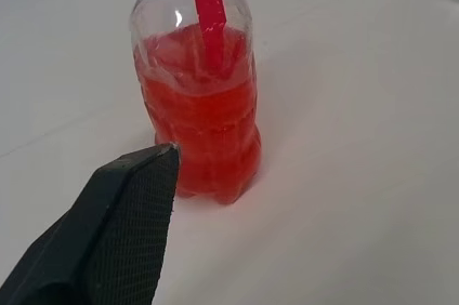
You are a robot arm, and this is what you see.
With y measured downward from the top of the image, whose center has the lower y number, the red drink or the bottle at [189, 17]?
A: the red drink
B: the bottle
B
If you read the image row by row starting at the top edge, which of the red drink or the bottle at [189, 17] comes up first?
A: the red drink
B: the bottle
B
